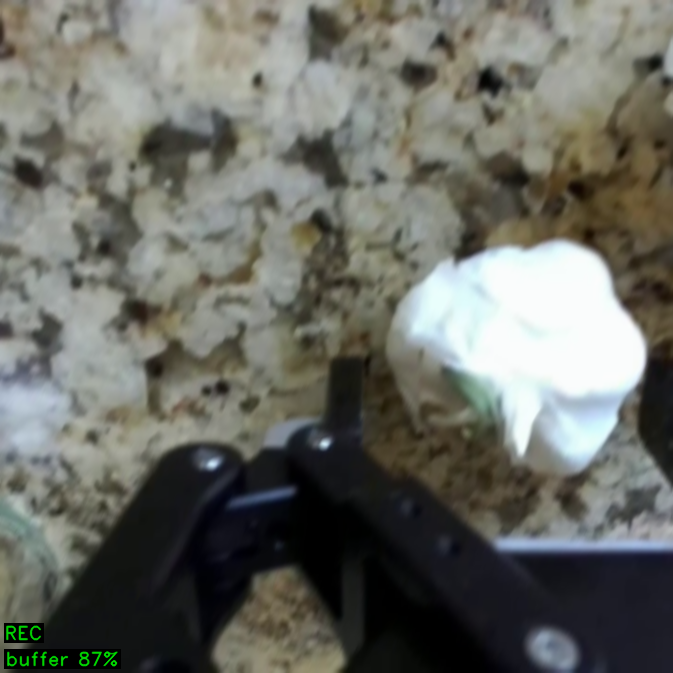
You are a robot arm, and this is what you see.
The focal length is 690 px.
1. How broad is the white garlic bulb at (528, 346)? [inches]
About 2.0 inches.
